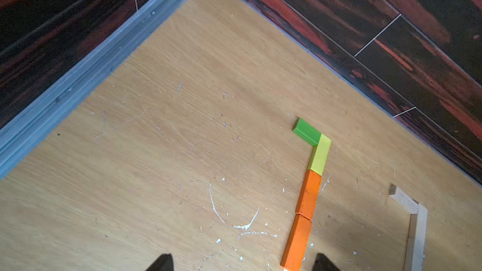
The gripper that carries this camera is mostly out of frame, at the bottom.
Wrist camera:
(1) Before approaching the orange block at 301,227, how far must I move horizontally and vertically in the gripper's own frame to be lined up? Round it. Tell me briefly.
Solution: The gripper should go 11cm right and 16cm down.
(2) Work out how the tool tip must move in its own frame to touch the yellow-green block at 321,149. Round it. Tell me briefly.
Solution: Move the gripper 18cm right, 7cm down and 30cm forward.
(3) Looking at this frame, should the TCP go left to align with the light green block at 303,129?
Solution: Nope
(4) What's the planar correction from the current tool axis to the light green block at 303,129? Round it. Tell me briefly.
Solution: Move the gripper 14cm right and 3cm down.
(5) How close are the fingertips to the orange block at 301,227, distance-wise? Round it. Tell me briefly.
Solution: 27cm in a straight line.
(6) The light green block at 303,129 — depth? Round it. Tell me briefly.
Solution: 39cm, roughly.
